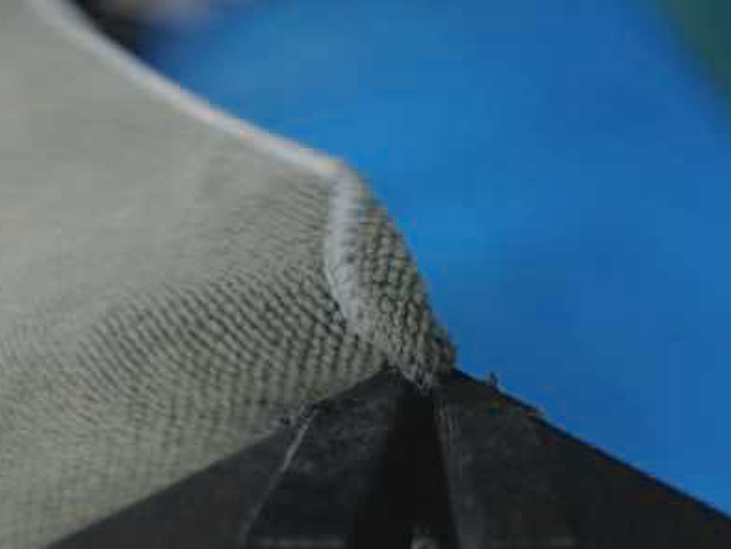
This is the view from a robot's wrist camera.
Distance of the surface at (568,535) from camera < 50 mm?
no
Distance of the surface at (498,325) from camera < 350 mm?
no
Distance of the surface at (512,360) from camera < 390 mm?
no
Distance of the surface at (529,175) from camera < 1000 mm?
yes
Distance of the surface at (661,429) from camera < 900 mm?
yes
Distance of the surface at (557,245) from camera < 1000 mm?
yes
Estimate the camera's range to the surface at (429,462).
142 mm
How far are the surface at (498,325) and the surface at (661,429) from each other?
101 mm
